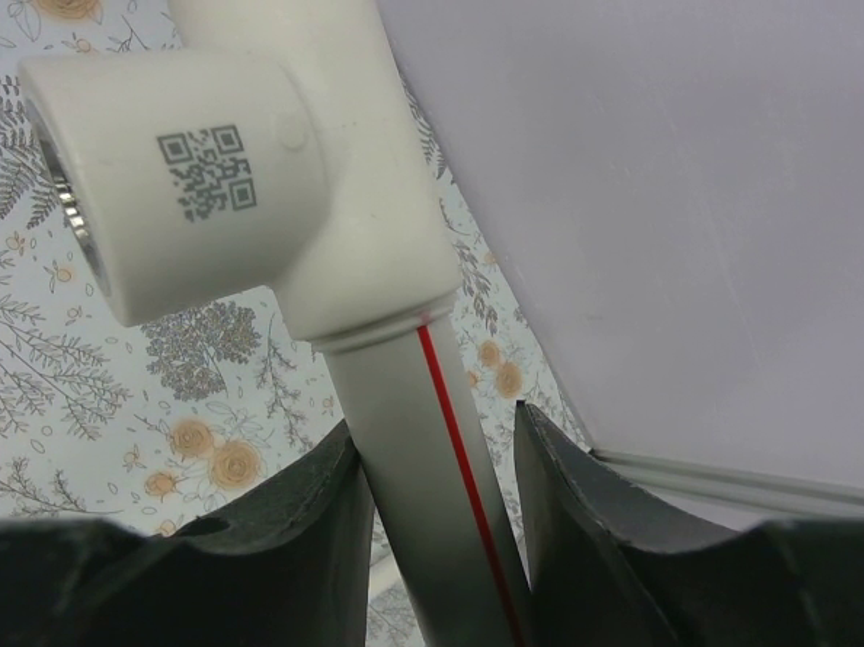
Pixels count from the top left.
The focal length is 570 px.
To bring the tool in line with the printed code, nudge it left.
